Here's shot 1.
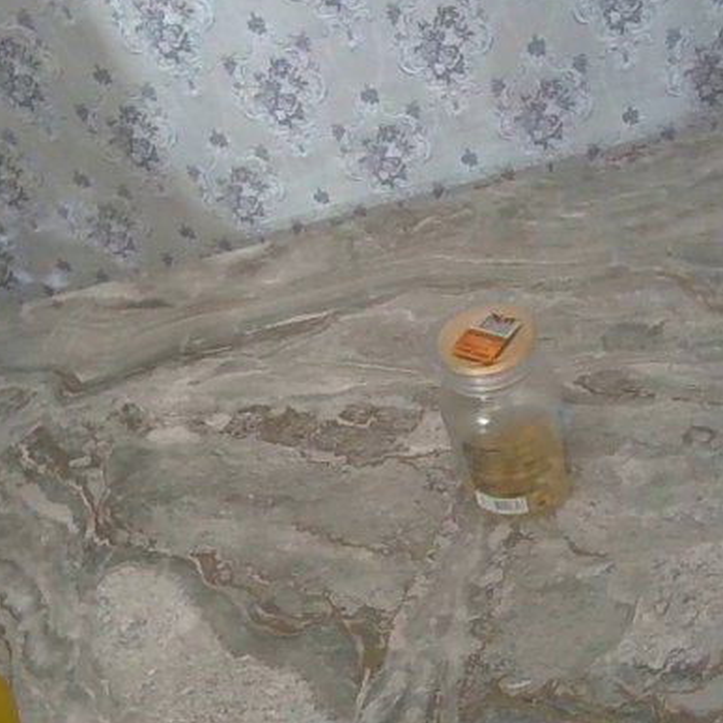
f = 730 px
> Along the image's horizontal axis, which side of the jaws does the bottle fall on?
right
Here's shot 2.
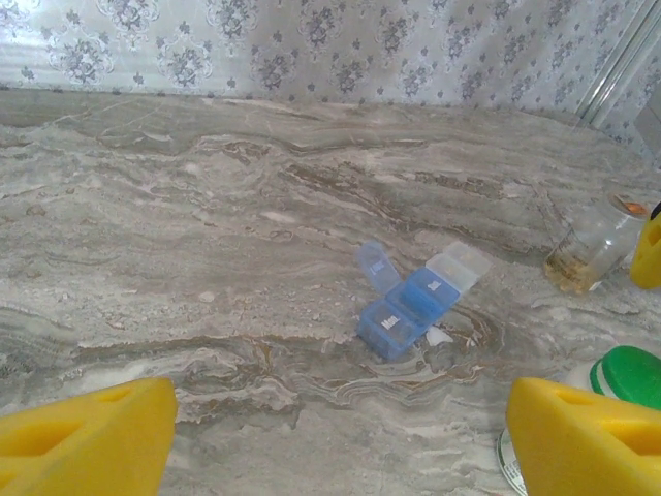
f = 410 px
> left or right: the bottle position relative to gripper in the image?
right
